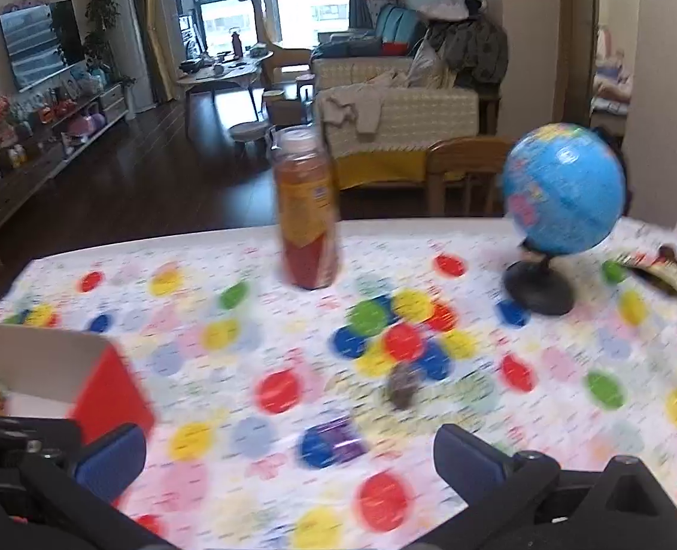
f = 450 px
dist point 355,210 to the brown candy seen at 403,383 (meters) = 1.79
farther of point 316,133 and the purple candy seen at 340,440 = point 316,133
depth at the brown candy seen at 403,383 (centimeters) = 39
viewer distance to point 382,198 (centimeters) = 220
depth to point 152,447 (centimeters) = 36
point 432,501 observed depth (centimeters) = 32
